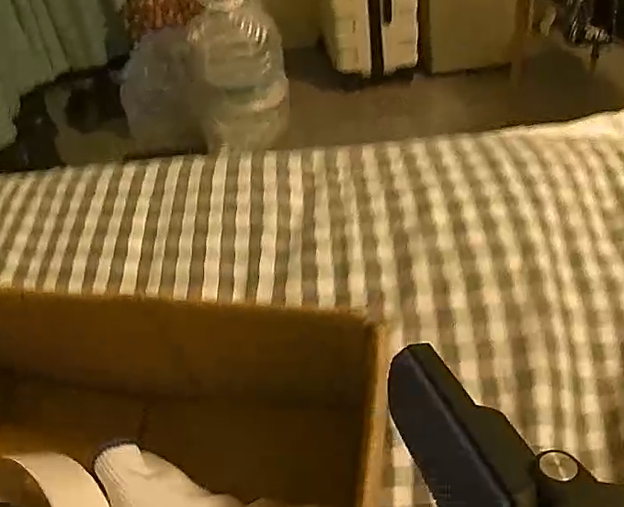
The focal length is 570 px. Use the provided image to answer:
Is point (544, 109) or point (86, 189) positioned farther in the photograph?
point (544, 109)

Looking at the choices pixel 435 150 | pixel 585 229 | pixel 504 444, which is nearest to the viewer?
pixel 504 444

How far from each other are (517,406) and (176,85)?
4.953ft

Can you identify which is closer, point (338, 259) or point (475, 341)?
point (475, 341)

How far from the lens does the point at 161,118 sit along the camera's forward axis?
162.0 cm

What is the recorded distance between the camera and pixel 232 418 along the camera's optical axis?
0.275 m

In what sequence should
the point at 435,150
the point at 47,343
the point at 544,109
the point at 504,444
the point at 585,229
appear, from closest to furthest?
the point at 504,444
the point at 47,343
the point at 585,229
the point at 435,150
the point at 544,109

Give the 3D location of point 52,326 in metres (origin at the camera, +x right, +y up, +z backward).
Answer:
(-0.111, -0.034, -0.228)

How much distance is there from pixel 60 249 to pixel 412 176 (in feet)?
0.801

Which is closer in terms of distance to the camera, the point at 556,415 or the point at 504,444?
the point at 504,444

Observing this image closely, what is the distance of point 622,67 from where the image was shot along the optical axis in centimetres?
174.4

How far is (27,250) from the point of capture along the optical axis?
1.192 feet

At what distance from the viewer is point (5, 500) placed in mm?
225

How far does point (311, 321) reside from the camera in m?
0.200

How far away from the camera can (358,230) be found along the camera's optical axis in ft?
1.130

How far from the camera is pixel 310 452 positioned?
261mm

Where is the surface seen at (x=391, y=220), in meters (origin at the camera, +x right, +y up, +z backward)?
(0.049, 0.019, -0.345)

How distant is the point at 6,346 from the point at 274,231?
17.7 cm

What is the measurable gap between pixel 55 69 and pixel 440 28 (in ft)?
4.805

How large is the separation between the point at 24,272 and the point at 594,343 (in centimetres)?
35.9

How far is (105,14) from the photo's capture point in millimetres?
1953

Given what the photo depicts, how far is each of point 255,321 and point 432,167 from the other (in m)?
0.215

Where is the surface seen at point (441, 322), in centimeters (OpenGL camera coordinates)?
(7.0, -3.7, -29.6)
